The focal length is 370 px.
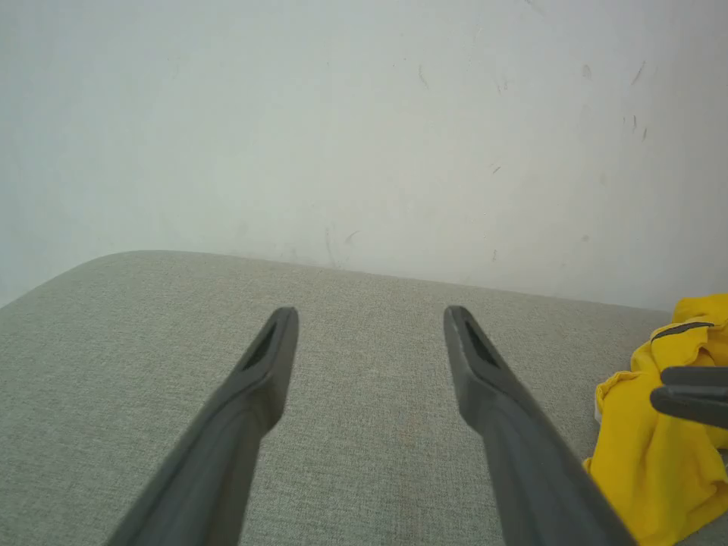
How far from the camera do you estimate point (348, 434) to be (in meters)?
0.24

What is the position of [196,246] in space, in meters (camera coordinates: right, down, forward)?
(-0.285, -0.045, 0.656)

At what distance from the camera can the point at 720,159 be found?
0.46 m

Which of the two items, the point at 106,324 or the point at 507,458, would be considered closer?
the point at 507,458

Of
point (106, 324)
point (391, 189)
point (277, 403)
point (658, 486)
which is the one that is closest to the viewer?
point (277, 403)

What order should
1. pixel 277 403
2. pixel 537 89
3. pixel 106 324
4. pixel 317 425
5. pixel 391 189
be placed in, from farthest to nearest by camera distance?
pixel 391 189 > pixel 537 89 > pixel 106 324 > pixel 317 425 > pixel 277 403

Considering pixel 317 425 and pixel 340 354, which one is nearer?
pixel 317 425

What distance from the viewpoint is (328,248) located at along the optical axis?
24.35 inches

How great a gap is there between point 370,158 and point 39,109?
1.712 ft

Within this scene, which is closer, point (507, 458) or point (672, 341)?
point (507, 458)

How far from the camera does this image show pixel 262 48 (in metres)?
0.49

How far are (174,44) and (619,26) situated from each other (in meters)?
0.57

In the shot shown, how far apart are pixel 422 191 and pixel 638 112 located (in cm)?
29.6

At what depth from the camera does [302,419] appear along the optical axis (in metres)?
0.25

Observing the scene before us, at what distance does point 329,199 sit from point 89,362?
1.218 ft

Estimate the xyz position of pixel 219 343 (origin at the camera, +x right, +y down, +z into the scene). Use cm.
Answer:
(-11.8, 5.8, 31.8)

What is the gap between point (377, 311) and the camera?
378 millimetres

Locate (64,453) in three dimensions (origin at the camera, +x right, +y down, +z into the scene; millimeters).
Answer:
(-175, 106, 225)

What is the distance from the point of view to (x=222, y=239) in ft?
2.10

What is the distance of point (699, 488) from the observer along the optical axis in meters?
0.18

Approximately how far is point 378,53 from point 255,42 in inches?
6.42

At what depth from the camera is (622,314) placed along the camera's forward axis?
0.42 meters

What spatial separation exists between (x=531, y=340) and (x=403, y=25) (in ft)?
1.32
